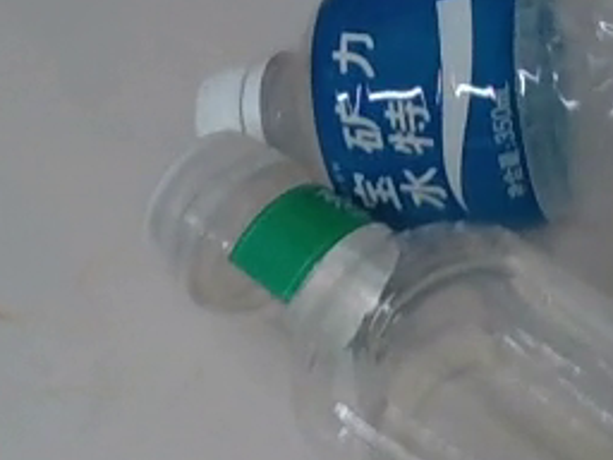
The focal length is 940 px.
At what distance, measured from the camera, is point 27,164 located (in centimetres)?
28.9

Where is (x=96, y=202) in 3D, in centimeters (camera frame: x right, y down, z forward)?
(-6.0, -0.7, 27.7)

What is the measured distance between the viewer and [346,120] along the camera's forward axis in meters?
0.212

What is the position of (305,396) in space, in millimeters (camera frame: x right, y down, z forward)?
(0, 42, 234)

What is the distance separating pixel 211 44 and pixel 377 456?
0.506 feet

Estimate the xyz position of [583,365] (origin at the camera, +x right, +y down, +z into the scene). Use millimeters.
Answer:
(57, 28, 188)

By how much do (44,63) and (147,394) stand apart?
120 millimetres

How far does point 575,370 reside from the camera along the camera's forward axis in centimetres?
18.7

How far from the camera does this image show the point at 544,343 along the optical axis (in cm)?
19.1

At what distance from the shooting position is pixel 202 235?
8.27 inches

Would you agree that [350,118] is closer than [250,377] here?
Yes

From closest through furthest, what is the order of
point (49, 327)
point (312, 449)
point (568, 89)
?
point (568, 89)
point (312, 449)
point (49, 327)

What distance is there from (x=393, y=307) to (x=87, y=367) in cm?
9.7

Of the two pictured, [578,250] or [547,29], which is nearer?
[547,29]

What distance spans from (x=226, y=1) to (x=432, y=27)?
0.115 m

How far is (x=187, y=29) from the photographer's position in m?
0.300

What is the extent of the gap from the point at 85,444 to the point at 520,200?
0.412 ft

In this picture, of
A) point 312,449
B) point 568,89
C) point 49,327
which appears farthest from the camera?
point 49,327

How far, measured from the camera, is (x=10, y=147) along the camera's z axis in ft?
0.963

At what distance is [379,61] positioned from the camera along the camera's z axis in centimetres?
20.7

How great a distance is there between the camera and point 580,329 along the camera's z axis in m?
0.192

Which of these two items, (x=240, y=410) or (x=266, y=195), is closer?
(x=266, y=195)

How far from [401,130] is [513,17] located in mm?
33
